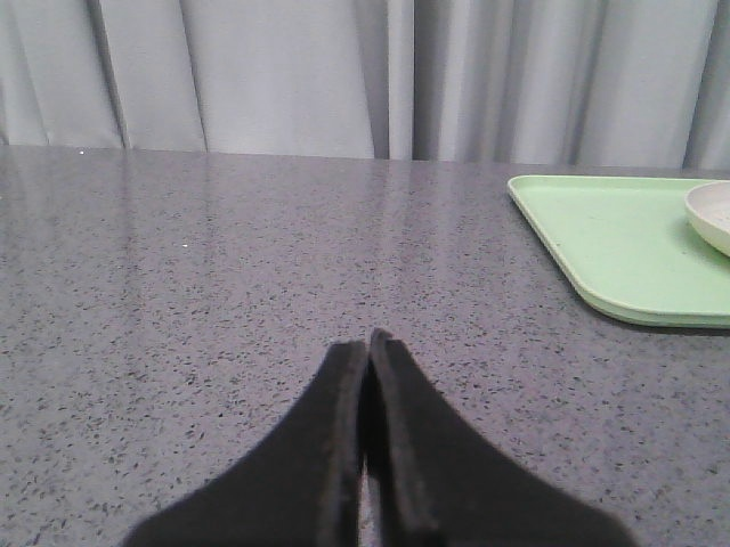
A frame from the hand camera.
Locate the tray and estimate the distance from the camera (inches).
<616, 245>, 16 in
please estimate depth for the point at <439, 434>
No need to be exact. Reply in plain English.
The camera is 3 in from the point at <439, 434>.
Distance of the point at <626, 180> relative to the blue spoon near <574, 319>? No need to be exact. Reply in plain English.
I don't see a blue spoon.
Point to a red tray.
I don't see the red tray anywhere in the frame.
